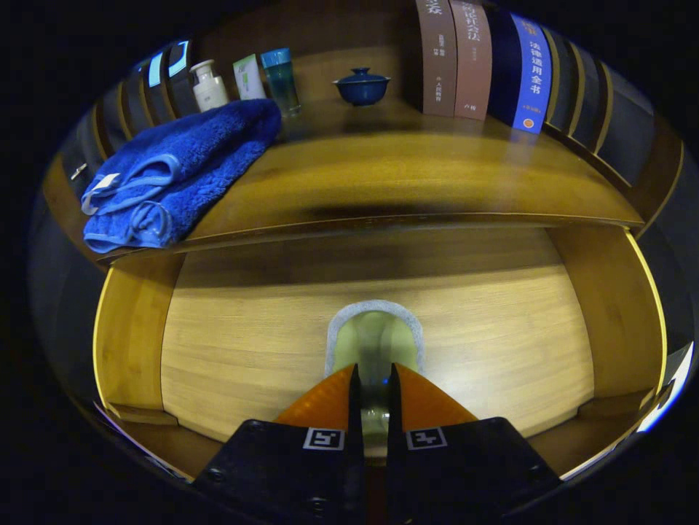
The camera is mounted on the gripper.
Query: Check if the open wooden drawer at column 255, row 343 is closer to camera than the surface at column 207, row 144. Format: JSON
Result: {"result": false}
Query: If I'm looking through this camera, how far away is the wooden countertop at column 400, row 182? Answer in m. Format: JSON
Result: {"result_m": 0.125}
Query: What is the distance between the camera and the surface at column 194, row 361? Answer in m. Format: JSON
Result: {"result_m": 0.198}
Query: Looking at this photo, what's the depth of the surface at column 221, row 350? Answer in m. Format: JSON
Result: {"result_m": 0.203}
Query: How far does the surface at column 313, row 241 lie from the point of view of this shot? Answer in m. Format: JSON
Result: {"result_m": 0.267}
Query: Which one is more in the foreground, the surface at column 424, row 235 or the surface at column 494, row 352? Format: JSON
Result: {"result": "surface at column 494, row 352"}
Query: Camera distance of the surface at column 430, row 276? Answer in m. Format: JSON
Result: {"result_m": 0.222}
